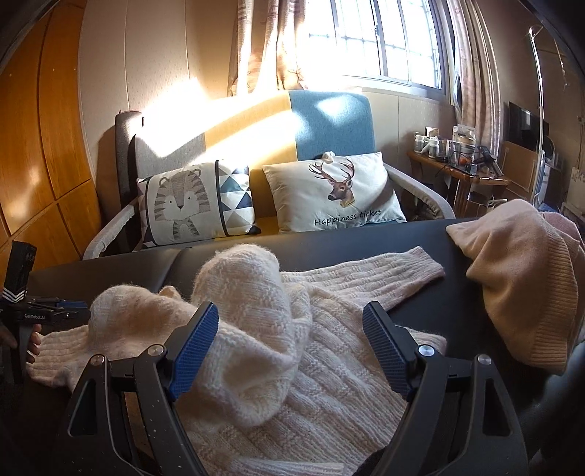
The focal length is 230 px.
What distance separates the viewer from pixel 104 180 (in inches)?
40.87

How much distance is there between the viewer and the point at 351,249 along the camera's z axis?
1.331 feet

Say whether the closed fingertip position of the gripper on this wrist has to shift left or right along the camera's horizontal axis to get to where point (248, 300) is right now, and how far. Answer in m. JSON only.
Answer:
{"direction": "left", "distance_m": 0.032}

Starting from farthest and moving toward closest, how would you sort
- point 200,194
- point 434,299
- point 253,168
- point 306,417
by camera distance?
point 253,168 → point 200,194 → point 434,299 → point 306,417

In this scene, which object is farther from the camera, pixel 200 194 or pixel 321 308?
pixel 200 194

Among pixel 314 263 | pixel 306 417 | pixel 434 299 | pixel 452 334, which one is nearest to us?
pixel 306 417

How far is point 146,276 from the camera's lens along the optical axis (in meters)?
0.38

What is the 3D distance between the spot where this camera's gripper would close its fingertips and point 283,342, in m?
0.04

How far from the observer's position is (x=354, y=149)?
90.8cm

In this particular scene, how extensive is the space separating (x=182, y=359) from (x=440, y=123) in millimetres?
1703

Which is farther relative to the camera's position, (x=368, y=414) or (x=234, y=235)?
(x=234, y=235)

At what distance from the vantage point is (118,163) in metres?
0.86

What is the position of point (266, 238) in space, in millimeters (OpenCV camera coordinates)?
(-45, -11, 461)

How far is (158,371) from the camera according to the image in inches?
2.42

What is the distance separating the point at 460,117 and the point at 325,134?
110.6cm

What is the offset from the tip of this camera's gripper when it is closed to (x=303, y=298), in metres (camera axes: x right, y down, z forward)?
(0.014, 0.017, 0.088)

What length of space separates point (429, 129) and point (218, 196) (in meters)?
1.28

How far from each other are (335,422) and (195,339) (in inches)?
5.75

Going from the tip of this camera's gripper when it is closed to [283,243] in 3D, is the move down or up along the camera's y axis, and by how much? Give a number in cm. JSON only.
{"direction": "up", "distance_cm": 3.7}

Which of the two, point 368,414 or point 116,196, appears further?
point 116,196

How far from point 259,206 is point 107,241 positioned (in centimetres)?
62.3

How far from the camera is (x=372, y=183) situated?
2.649 feet

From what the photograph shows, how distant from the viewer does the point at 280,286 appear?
7.43 inches

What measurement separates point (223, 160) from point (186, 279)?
59.2 cm

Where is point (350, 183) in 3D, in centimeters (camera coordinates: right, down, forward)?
(23.2, -22.4, 79.5)

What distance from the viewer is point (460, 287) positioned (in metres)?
0.28

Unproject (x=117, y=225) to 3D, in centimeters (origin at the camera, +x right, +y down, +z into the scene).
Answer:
(-67.0, -7.2, 69.0)
